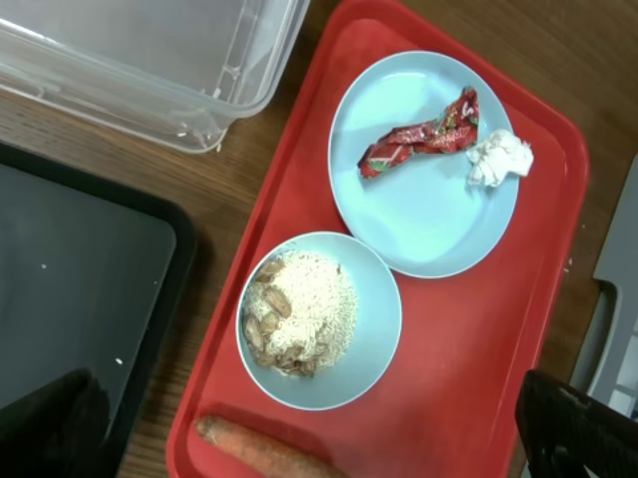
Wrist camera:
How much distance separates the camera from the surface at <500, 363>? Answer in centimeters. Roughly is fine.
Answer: The surface at <500, 363> sits about 40 centimeters away.
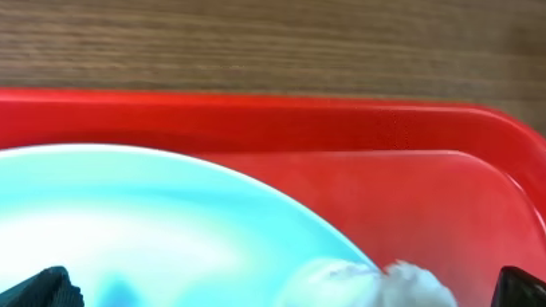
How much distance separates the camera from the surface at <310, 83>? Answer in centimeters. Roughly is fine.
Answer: The surface at <310, 83> sits about 17 centimeters away.
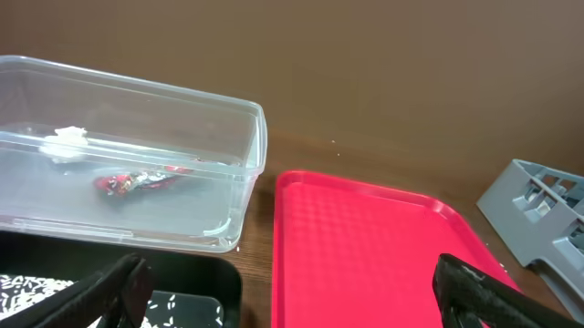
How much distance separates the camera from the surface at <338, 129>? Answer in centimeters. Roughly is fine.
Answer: The surface at <338, 129> sits about 62 centimeters away.
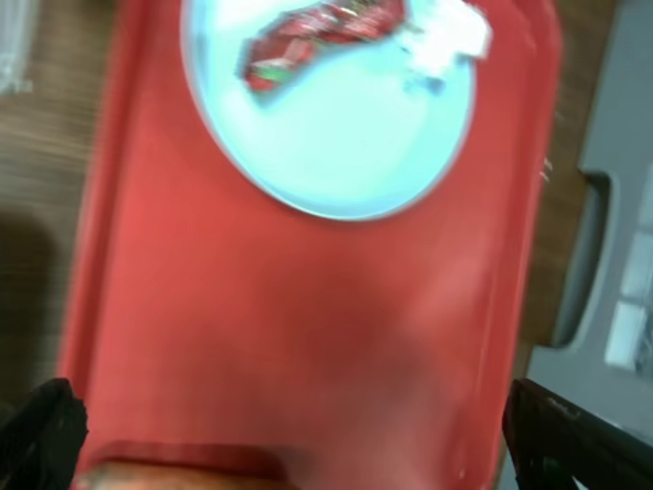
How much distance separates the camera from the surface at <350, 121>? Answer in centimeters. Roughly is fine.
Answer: The surface at <350, 121> sits about 28 centimeters away.
